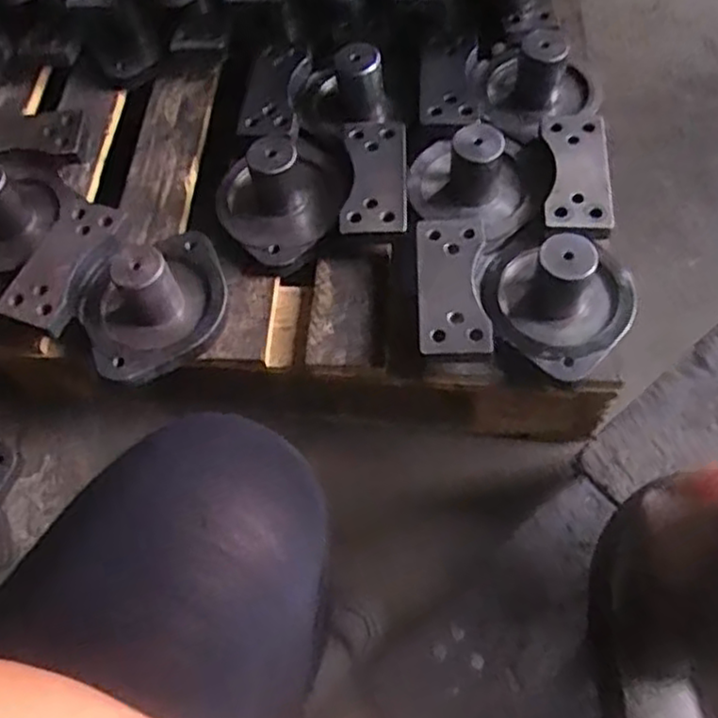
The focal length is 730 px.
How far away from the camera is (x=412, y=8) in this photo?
796 mm

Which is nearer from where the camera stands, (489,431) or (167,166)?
(489,431)

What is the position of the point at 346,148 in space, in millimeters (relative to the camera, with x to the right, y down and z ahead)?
(-13, -217, 756)

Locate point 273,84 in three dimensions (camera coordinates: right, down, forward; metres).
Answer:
(-0.094, -0.301, 0.804)

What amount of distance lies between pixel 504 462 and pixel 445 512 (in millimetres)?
81

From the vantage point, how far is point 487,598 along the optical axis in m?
0.41

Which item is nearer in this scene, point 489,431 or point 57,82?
point 489,431

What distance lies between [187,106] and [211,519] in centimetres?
72.5

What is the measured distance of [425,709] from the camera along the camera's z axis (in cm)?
38.8

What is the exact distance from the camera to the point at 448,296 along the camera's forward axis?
655 millimetres

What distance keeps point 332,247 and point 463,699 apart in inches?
17.49

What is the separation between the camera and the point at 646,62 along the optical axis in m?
1.04

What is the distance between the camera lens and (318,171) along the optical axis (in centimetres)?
78.0

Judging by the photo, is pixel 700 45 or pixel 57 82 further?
pixel 700 45

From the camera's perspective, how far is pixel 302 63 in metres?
0.81

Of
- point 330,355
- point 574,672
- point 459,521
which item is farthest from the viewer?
point 459,521

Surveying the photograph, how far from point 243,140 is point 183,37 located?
0.566 feet

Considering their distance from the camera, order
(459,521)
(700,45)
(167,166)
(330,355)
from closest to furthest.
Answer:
(330,355) < (459,521) < (167,166) < (700,45)

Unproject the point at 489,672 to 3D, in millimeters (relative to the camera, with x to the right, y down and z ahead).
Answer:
(71, 169, 396)

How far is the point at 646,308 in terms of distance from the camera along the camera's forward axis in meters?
0.84

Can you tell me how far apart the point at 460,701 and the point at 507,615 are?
5.2 centimetres

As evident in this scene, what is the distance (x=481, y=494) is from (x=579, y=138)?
0.38 meters

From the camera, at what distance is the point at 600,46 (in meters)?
1.09
